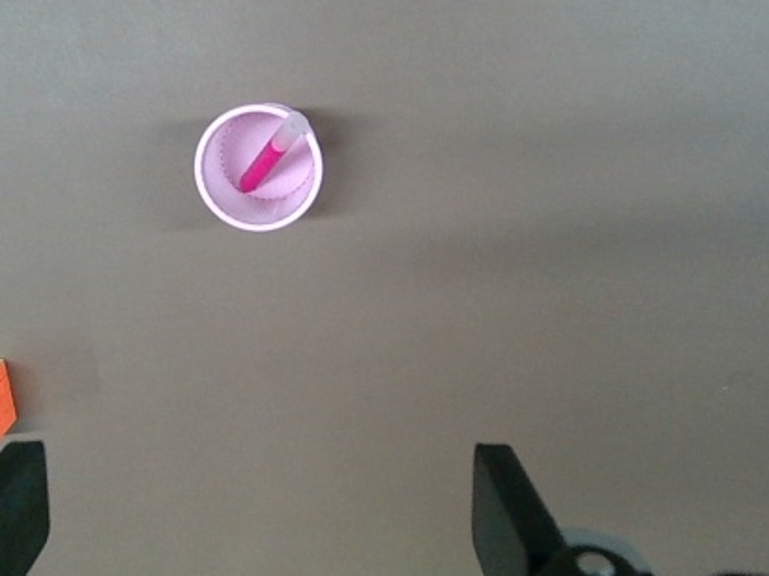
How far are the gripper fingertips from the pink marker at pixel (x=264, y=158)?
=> 393 mm
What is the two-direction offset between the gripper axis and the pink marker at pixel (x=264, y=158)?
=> 22 mm left, 70 mm up
